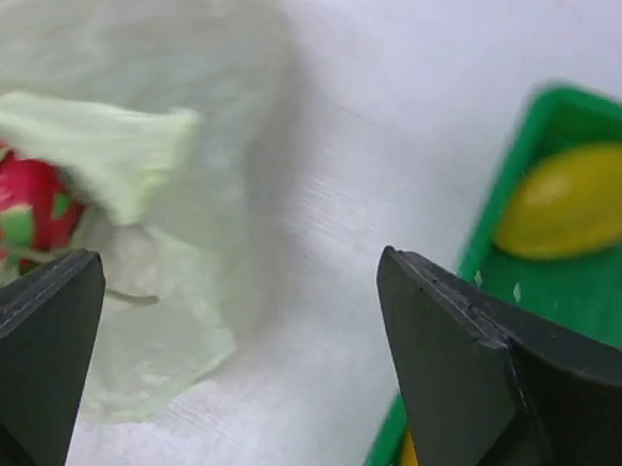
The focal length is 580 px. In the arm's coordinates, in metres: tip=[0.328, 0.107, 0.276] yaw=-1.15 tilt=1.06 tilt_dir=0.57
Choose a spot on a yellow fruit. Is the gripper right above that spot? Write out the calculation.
Yellow fruit: pixel (580, 199)
Where the gripper would land: (332, 270)
Error right in the image ≈ 0.151 m
Error up in the image ≈ 0.041 m
Image right, in the arm's axes = (cos(yaw), sin(yaw)) = (cos(-1.15), sin(-1.15)) = (0.408, -0.913)
Image up, in the arm's axes = (-sin(yaw), cos(yaw)) = (0.913, 0.408)
Move = error right × image right + error up × image up = 0.151 × (0.408, -0.913) + 0.041 × (0.913, 0.408) = (0.099, -0.121) m
New position = tip + move = (0.328, 0.107) + (0.099, -0.121) = (0.427, -0.014) m
Distance to move = √(0.099² + (-0.121)²) = 0.156 m
Lined up (within 0.02 m)? 0.156 ≥ 0.02, so no
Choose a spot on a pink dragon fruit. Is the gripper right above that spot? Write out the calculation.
Pink dragon fruit: pixel (9, 197)
Where the gripper would land: (332, 270)
Error right in the image ≈ -0.214 m
Error up in the image ≈ 0.049 m
Image right, in the arm's axes = (cos(yaw), sin(yaw)) = (cos(-1.15), sin(-1.15)) = (0.408, -0.913)
Image up, in the arm's axes = (-sin(yaw), cos(yaw)) = (0.913, 0.408)
Move = error right × image right + error up × image up = -0.214 × (0.408, -0.913) + 0.049 × (0.913, 0.408) = (-0.043, 0.215) m
New position = tip + move = (0.328, 0.107) + (-0.043, 0.215) = (0.285, 0.322) m
Distance to move = √((-0.043)² + 0.215²) = 0.219 m
Lined up (within 0.02 m)? 0.219 ≥ 0.02, so no
